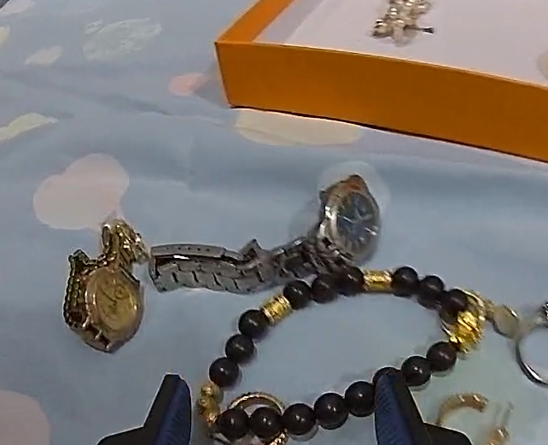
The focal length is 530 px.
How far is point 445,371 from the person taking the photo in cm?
12.9

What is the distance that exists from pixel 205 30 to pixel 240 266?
18.3 cm

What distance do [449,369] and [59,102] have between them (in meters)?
0.228

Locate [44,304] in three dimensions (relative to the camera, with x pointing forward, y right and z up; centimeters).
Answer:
(16.5, -7.7, -2.7)

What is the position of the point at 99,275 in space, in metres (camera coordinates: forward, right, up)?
(0.153, -0.053, -0.015)

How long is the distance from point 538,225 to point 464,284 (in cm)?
3.5

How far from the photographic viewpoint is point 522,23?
258 millimetres

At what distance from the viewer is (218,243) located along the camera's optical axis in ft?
0.563

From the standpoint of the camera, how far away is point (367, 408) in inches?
4.87

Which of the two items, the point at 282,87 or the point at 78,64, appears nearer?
the point at 282,87

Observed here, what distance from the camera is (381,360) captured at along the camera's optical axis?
0.442 ft

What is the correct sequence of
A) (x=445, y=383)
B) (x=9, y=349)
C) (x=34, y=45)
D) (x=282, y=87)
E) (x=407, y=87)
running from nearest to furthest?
(x=445, y=383) → (x=9, y=349) → (x=407, y=87) → (x=282, y=87) → (x=34, y=45)

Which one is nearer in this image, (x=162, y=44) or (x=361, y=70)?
(x=361, y=70)

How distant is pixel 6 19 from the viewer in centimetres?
37.5

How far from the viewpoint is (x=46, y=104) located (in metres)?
0.259

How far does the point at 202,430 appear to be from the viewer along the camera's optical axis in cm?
12.8

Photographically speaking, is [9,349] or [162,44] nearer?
[9,349]

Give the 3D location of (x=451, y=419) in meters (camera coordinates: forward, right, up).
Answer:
(0.120, 0.044, -0.049)

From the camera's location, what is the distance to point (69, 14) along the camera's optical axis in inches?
13.72

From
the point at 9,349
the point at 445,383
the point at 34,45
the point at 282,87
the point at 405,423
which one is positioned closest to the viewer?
the point at 405,423

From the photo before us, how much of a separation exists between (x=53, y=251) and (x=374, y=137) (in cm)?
12.7

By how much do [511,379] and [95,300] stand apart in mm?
119

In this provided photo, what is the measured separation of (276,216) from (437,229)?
53 millimetres
